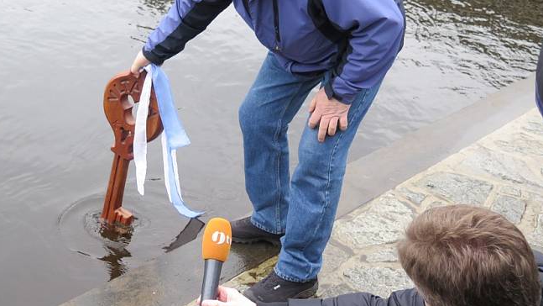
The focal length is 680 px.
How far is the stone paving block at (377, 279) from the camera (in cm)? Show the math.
Edge pixels: (344, 278), (411, 283)
Actual span: about 36.6 cm
Apparent span = sqrt((411 - 344)^2 + (283 - 278)^2) = 67 px
Distance = focal length * actual span / apparent span = 680 * 36.6 / 67 = 371.5 cm
